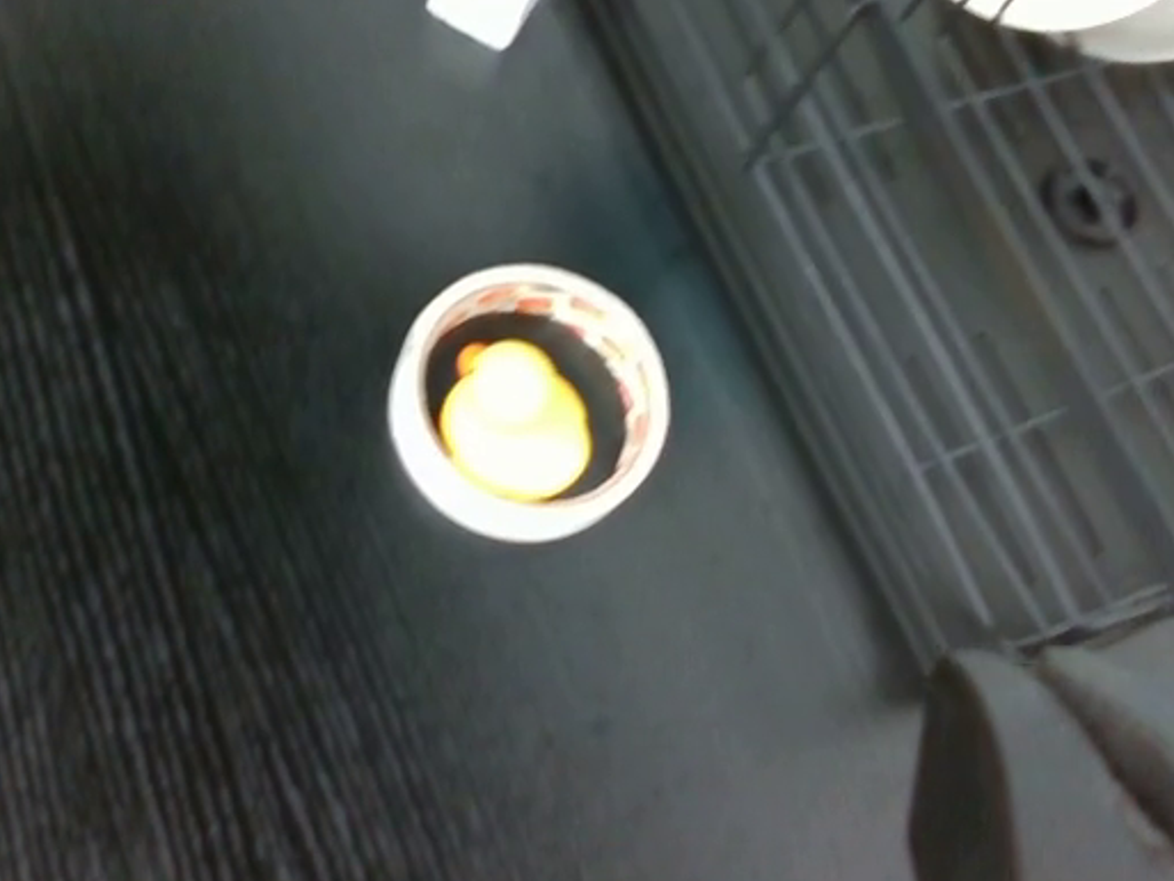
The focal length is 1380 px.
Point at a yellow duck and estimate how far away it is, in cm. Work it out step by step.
Pixel: (511, 422)
Endpoints: (448, 397), (591, 445)
Apparent size = sqrt((591 - 448)**2 + (445 - 397)**2) = 151 px
Actual size ~ 5.1 cm
Distance = focal length * actual size / apparent size = 1380 * 5.1 / 151 = 46.6 cm
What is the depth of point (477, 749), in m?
0.440
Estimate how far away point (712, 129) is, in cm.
53.5
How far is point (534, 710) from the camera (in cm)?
44.9
